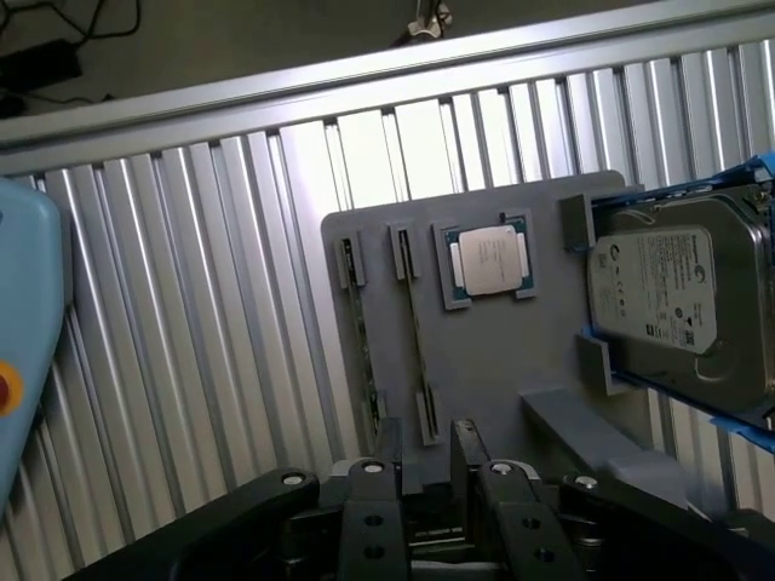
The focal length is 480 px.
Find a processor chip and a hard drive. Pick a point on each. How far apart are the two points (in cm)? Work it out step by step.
Processor chip: pixel (487, 259), depth ≈ 31.0 cm
Hard drive: pixel (672, 304), depth ≈ 23.4 cm
Offset across the image ≈ 8.1 cm
Depth offset = 31.0 - 23.4 = 7.6 cm
Distance = √(offset across the image² + depth offset²) = √(8.1² + 7.6²) = 11.1 cm
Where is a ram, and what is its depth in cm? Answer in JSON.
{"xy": [361, 340], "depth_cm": 32.8}
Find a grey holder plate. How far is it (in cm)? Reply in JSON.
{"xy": [484, 364], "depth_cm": 32.9}
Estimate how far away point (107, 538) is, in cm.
34.3
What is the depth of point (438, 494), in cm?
29.4
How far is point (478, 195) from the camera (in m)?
0.323
